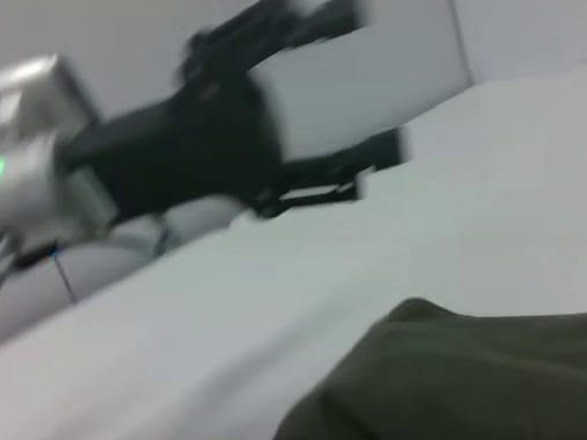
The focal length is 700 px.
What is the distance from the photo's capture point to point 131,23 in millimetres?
921

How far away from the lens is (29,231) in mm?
399

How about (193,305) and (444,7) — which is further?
(444,7)

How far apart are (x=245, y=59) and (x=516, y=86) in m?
0.856

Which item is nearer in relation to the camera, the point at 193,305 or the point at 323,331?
the point at 323,331

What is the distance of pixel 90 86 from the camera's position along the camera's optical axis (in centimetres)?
89.4

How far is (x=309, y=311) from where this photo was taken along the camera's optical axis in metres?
0.587

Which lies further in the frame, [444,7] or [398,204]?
[444,7]

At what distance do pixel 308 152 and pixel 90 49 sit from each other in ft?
1.197

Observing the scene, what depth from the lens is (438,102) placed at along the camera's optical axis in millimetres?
1237

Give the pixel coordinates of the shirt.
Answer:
[487, 397]

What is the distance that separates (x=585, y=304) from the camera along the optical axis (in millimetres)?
449

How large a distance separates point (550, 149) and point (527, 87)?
0.357 m

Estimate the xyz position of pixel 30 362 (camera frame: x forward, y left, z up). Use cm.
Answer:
(70.8, 26.2, -14.2)

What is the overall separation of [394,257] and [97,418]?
28.4 cm

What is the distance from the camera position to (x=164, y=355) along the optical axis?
60.9cm

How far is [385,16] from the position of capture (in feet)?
3.794

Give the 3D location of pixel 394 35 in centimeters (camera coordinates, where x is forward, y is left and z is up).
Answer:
(117.0, -16.8, 30.8)
